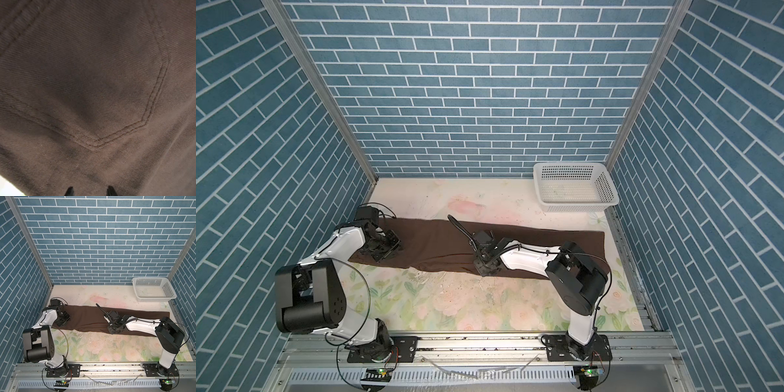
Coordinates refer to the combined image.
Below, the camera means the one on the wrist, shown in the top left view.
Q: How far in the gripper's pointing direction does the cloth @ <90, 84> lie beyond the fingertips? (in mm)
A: 41
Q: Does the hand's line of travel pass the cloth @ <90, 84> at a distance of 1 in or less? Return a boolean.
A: False
